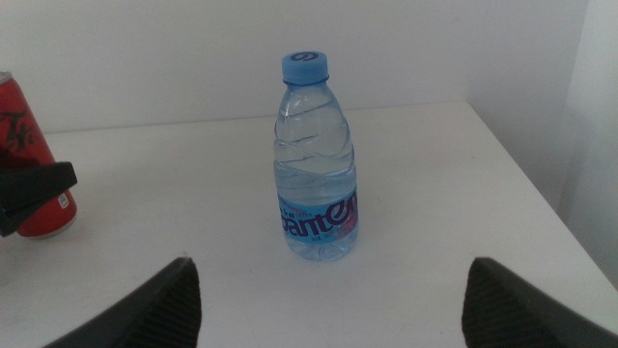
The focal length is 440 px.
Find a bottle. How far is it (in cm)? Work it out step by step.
Pixel: (314, 165)
Edge pixels: (303, 52), (324, 260)
Span in pixels = sqrt((324 - 303)^2 + (260 - 52)^2) = 209 px
Actual span: about 16.6 cm
Depth = focal length * actual span / span in pixels = 440 * 16.6 / 209 = 34.9 cm
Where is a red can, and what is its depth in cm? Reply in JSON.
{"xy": [24, 149], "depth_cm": 38.7}
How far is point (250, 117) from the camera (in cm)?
64.3
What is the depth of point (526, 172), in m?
0.705
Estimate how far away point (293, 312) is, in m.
0.320
